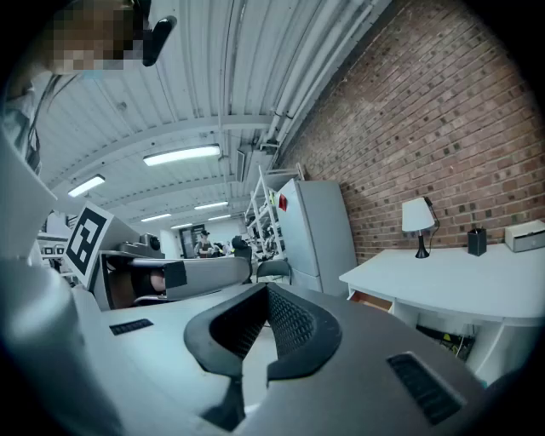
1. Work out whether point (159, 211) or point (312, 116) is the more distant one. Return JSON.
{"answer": "point (159, 211)"}
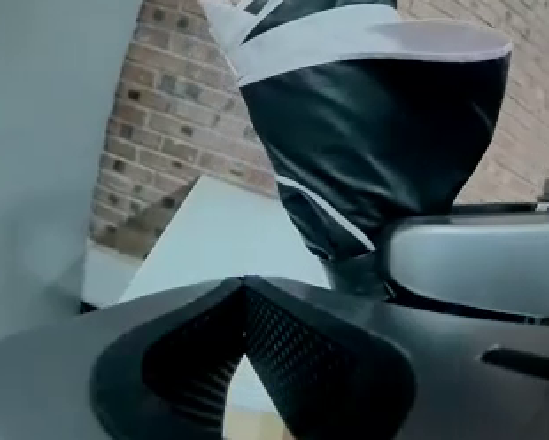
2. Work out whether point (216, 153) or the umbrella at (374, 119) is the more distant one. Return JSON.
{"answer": "point (216, 153)"}
